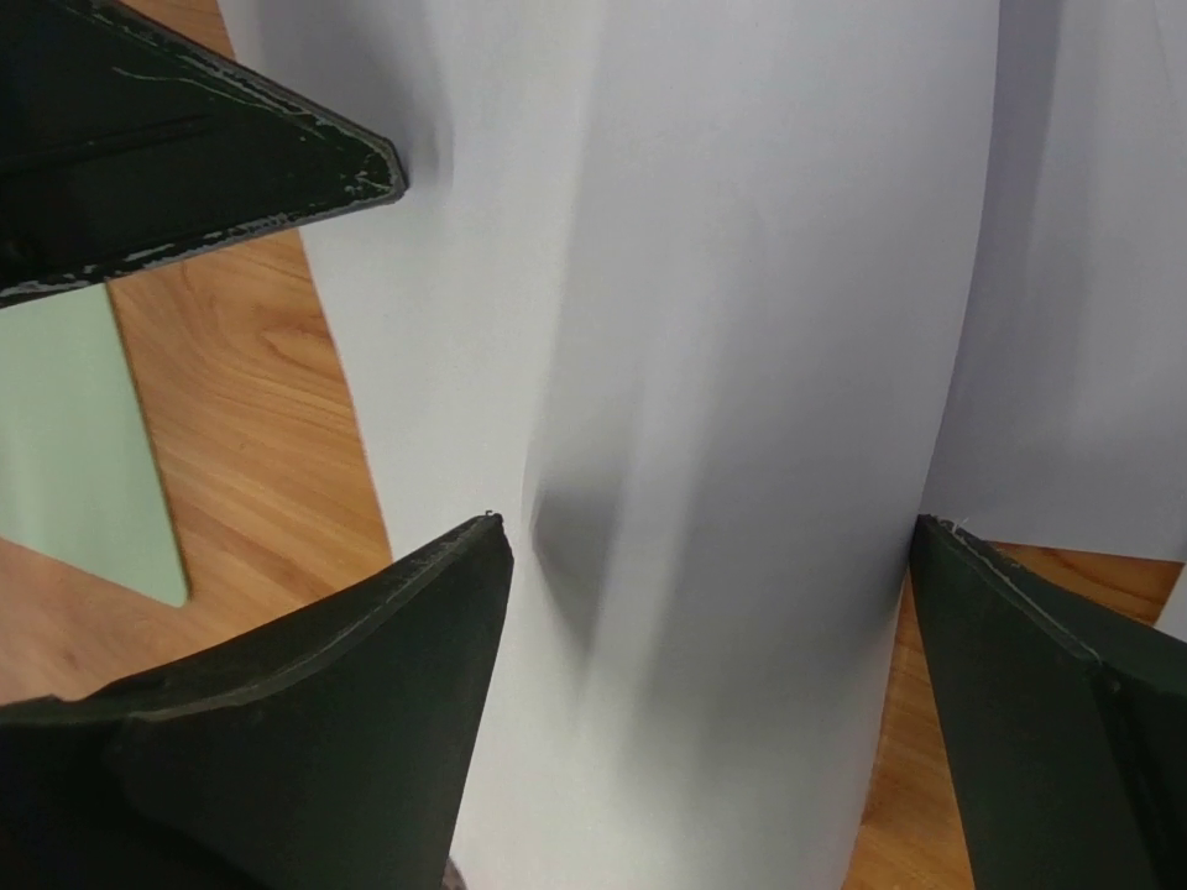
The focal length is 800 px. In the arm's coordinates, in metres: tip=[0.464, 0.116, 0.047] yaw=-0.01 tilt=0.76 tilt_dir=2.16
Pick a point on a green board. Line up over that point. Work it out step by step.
Green board: pixel (41, 459)
Going straight down, the gripper lands at: (740, 509)
Gap right in the image ≈ -0.382 m
Gap up in the image ≈ -0.049 m (measured parallel to the ground, though from here the point appears above the landing spot)
Image right, in the arm's axes = (cos(yaw), sin(yaw)) = (cos(-0.01), sin(-0.01)) = (1.000, -0.010)
Image up, in the arm's axes = (-sin(yaw), cos(yaw)) = (0.010, 1.000)
Move = gap right × image right + gap up × image up = -0.382 × (1.000, -0.010) + (-0.049) × (0.010, 1.000) = (-0.382, -0.045) m
New position = tip + move = (0.464, 0.116) + (-0.382, -0.045) = (0.082, 0.071) m
Length of the move = √((-0.382)² + (-0.045)²) = 0.385 m
Lined up to begin with (within 0.02 m)? 0.385 ≥ 0.02, so no
